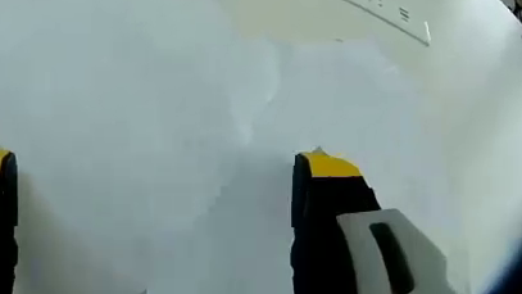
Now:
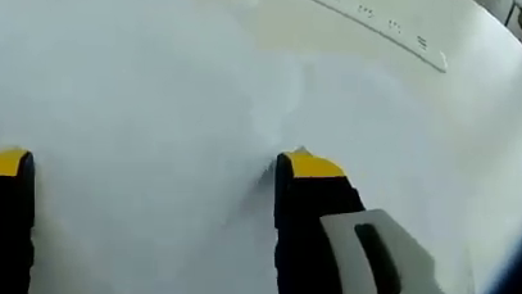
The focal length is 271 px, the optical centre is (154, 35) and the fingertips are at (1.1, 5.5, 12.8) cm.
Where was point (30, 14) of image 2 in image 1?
[11, 15]
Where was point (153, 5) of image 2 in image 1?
out of view
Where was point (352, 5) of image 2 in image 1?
out of view
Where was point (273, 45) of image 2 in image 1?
[250, 28]
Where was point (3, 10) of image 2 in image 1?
out of view
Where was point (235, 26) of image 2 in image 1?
[211, 11]
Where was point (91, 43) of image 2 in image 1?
[71, 39]
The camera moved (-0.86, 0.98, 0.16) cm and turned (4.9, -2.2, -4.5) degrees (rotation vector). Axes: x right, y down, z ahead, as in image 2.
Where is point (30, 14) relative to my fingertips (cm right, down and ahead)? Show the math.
Same point in image 1: (11, 15)
Lens distortion: too large to triangulate
Depth by eye ~ 22.5 cm
Right of the camera ~ -11.2 cm
Down from the camera ~ -1.9 cm
From the fingertips = (right, down, depth) - fingertips = (-11.2, -1.9, 22.5) - (1.1, 5.5, 12.8) = (-12.3, -7.4, 9.7) cm
Between the fingers? no
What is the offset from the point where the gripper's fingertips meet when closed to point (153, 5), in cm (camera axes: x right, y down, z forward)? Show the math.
Same point in image 1: out of view, so can't triangulate
Depth by eye ~ 23.5 cm
Right of the camera = (x - centre x) * depth / focal length = (153 - 154) * 23.5 / 271 = -0.1 cm
Down from the camera = (y - centre y) * depth / focal length = (5 - 35) * 23.5 / 271 = -2.6 cm
From the fingertips = (right, down, depth) - fingertips = (-0.1, -2.6, 23.5) - (1.1, 5.5, 12.8) = (-1.2, -8.1, 10.7) cm
Between the fingers? no
